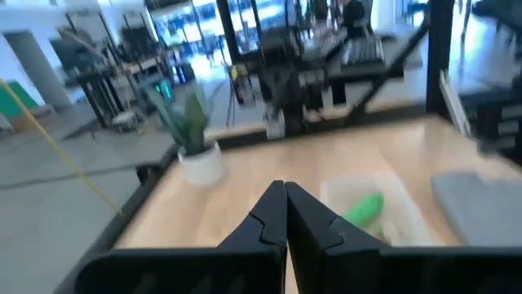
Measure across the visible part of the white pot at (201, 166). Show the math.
Actual size ~ 9.1 cm
Opposite edges: (182, 168), (223, 161)
Size in pixels = sqrt((223 - 182)**2 + (168 - 161)**2) = 42 px
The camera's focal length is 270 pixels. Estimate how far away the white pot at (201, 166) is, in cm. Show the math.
Depth = focal length * actual size / size in pixels = 270 * 9.1 / 42 = 58.5 cm
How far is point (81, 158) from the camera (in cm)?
326.1
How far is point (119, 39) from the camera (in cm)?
412.4
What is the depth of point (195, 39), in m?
4.55
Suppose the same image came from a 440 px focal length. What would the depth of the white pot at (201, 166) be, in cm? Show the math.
Depth = focal length * actual size / size in pixels = 440 * 9.1 / 42 = 95.3 cm
